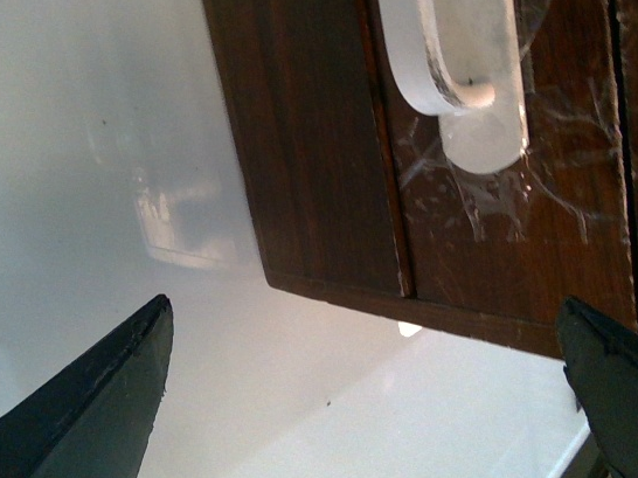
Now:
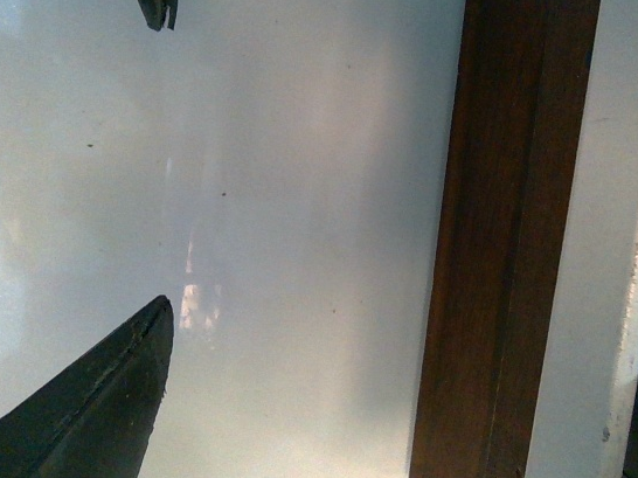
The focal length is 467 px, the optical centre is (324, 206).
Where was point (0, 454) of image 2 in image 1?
on the gripper
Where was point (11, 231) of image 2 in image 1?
out of view
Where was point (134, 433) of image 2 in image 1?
on the gripper
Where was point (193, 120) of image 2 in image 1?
out of view
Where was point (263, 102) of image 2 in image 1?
out of view
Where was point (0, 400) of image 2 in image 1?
out of view
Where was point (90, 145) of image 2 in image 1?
out of view
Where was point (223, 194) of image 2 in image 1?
out of view
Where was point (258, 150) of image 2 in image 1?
out of view
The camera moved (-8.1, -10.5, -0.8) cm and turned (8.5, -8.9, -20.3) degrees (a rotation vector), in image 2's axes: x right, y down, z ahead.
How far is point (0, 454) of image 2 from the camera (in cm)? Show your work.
In image 1: it moves with the camera, so can't triangulate
Depth by eye ≈ 6.1 cm
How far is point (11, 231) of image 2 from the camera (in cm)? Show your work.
In image 1: out of view, so can't triangulate
Depth by eye ≈ 16.8 cm
